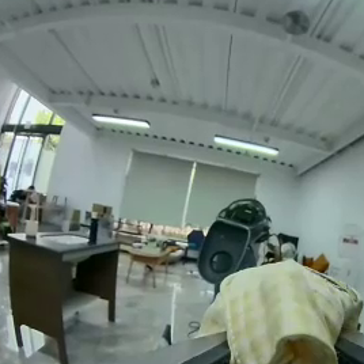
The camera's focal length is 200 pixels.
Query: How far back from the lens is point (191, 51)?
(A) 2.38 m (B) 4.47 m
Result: (A)
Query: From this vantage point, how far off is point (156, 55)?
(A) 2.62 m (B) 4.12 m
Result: (A)
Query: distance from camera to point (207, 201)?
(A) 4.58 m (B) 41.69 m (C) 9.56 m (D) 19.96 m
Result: (A)
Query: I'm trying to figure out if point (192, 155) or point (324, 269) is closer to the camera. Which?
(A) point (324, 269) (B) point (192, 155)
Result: (A)
